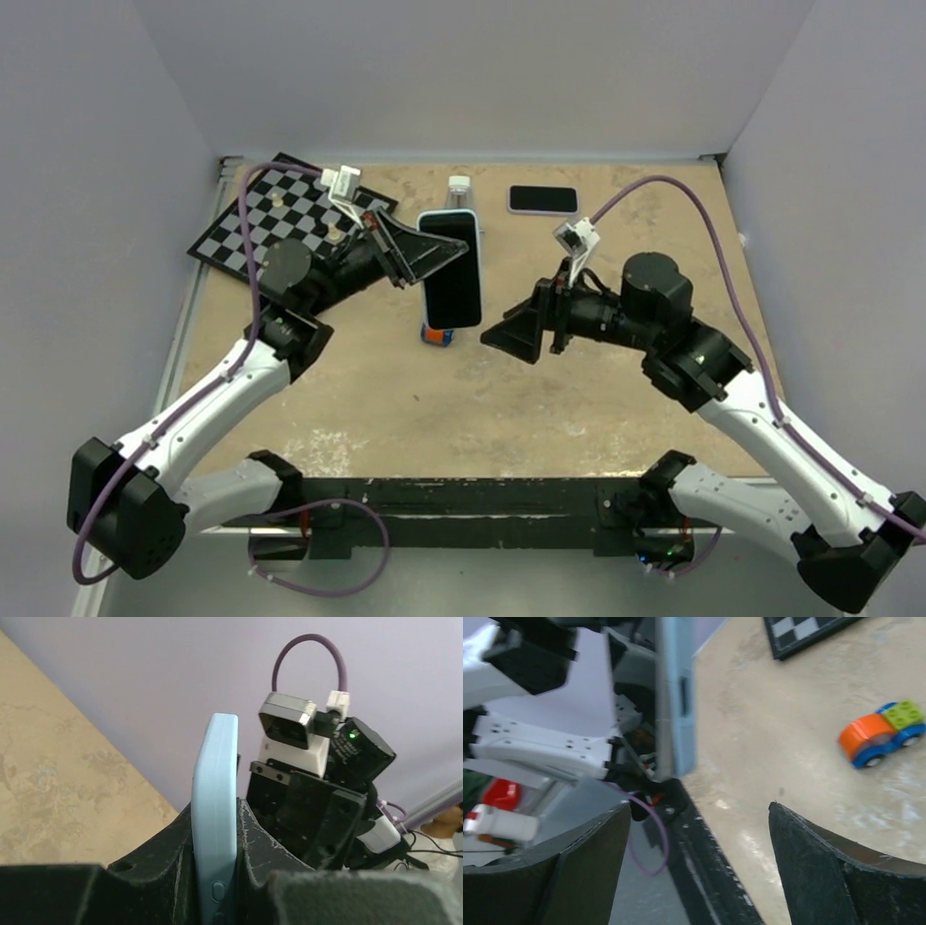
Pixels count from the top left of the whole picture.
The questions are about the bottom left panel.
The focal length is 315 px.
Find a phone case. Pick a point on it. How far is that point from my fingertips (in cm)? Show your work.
Where the fingertips would meet: pixel (220, 804), depth: about 14.8 cm
Phone case: pixel (215, 788), depth: about 9.2 cm
Ahead = object depth - fingertip depth = 9.2 - 14.8 = -5.6 cm
Right of the fingertips: about 0.2 cm
Down from the fingertips: about -1.4 cm
Distance = sqrt(ahead^2 + right^2 + down^2) = sqrt((-5.6)^2 + 0.2^2 + (-1.4)^2) = 5.8 cm
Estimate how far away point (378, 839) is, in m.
0.474
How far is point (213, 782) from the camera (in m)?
0.093
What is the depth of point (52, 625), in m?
0.739
